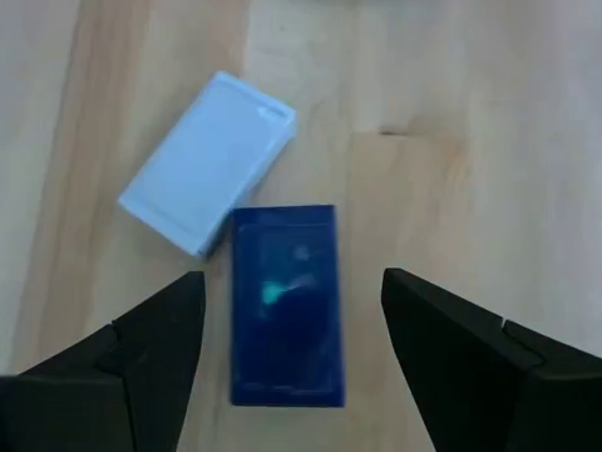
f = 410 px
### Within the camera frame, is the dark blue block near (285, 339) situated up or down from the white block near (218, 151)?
down

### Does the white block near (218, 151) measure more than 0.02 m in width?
Yep.

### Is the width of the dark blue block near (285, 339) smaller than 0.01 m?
Nope.

